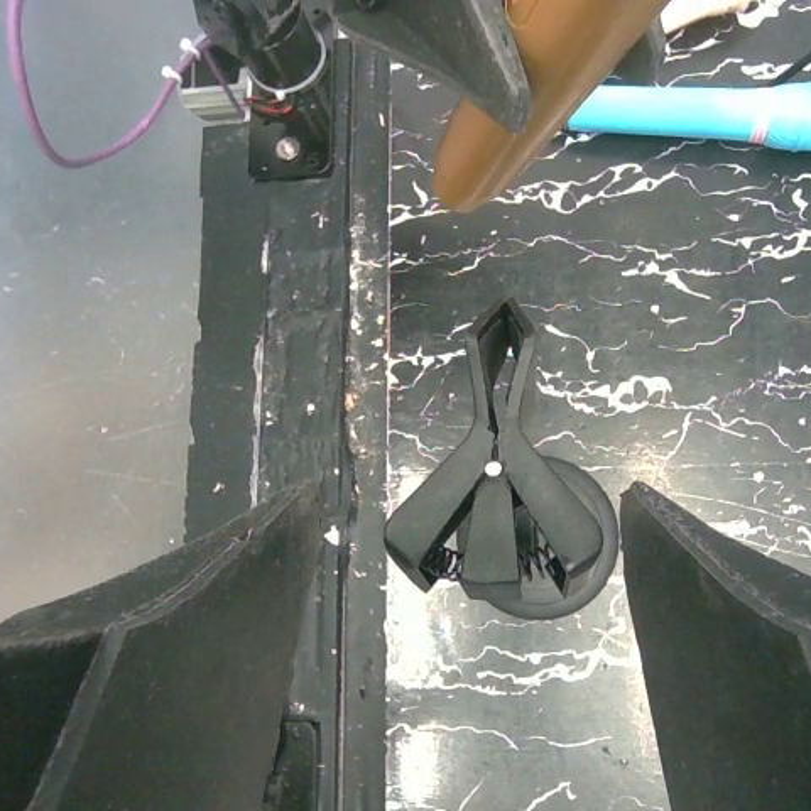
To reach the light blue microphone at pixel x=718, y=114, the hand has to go right.
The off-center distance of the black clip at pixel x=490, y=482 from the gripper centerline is 0.6 centimeters to the right.
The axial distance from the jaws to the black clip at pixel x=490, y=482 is 1.0 centimeters.
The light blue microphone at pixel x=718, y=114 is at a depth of 46.7 centimeters.
